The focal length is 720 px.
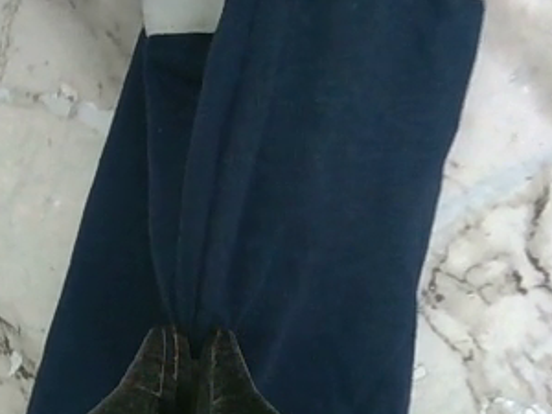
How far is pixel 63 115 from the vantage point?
18.7cm

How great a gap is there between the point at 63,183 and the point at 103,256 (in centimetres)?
3.4

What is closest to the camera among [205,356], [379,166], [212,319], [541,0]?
[205,356]

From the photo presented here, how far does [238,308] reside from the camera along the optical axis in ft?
0.496

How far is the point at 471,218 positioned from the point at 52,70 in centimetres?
11.7

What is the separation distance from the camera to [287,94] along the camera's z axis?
6.20 inches

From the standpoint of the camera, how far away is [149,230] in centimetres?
15.5

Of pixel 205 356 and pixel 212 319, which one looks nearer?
pixel 205 356

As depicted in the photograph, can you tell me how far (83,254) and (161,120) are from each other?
3.6 centimetres

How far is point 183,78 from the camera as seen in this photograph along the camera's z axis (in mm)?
162

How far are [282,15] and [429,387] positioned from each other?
0.350 ft

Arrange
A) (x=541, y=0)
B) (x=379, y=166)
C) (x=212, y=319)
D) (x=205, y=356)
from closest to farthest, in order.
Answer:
(x=205, y=356) → (x=212, y=319) → (x=379, y=166) → (x=541, y=0)

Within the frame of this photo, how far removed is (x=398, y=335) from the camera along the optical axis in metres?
0.172

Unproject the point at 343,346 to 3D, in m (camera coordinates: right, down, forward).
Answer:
(0.015, 0.032, 0.165)

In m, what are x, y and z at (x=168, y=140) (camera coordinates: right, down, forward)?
(-0.024, -0.014, 0.159)

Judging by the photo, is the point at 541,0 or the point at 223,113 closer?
the point at 223,113

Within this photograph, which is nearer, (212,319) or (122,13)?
(212,319)

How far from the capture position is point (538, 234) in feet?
0.643

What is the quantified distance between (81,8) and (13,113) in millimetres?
32

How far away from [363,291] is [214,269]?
0.038 metres

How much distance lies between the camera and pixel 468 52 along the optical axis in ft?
0.576

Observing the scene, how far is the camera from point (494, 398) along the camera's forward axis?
198 millimetres

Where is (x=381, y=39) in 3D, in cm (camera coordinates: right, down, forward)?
(2.3, -3.7, 16.5)
